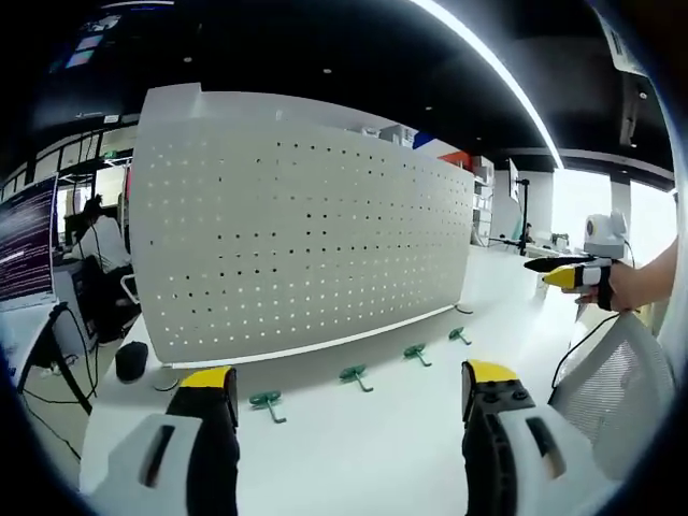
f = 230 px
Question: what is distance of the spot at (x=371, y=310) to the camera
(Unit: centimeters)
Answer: 42.9 cm

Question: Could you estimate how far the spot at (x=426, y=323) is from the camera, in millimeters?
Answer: 497 mm

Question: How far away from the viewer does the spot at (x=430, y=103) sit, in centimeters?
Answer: 253.1 cm

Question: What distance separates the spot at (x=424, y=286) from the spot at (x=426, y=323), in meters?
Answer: 0.088 m

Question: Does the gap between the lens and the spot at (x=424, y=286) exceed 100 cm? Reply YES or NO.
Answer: NO

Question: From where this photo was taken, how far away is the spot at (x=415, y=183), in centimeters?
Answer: 41.2 cm

